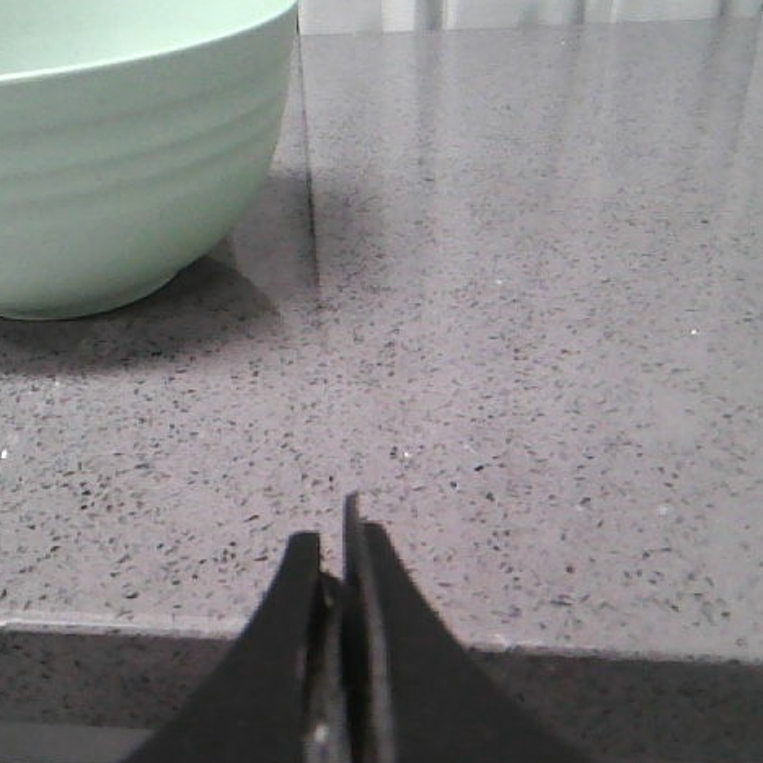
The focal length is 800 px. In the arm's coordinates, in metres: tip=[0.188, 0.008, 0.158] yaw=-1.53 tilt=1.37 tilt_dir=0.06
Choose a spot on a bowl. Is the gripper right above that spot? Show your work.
Bowl: pixel (23, 157)
Where the gripper would land: below the picture
Error right in the picture ~ -0.080 m
Error up in the picture ~ 0.128 m
Picture right, in the arm's axes = (cos(yaw), sin(yaw)) = (cos(-1.53), sin(-1.53)) = (0.041, -0.999)
Picture up, in the arm's axes = (-sin(yaw), cos(yaw)) = (0.999, 0.041)
Move = error right * picture right + error up * picture up = -0.080 * (0.041, -0.999) + 0.128 * (0.999, 0.041) = (0.125, 0.085) m
Target = tip + move = (0.188, 0.008) + (0.125, 0.085) = (0.313, 0.093) m
Length of the move = sqrt(0.125**2 + 0.085**2) = 0.151 m
Lined up (within 0.02 m)? 0.151 >= 0.02, so no
